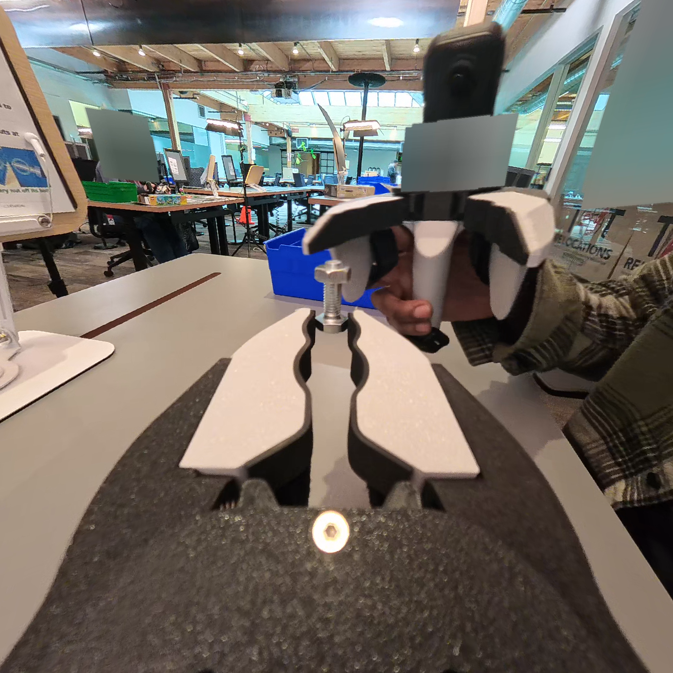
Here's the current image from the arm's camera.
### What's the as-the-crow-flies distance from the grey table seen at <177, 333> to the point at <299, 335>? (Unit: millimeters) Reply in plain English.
The point at <299, 335> lies at a distance from the grey table seen at <177, 333> of about 386 mm.

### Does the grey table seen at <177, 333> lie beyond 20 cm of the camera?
Yep.

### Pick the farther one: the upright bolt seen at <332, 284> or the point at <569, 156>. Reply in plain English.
Of the upright bolt seen at <332, 284> and the point at <569, 156>, the one sitting further away is the point at <569, 156>.

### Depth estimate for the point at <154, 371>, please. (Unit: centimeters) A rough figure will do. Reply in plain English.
Looking through the camera, the point at <154, 371> is about 34 cm away.

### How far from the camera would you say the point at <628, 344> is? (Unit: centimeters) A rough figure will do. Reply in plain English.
In camera coordinates, the point at <628, 344> has a depth of 28 cm.

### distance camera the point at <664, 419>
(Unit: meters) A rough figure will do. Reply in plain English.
From the viewpoint of this photo, the point at <664, 419> is 0.23 m away.

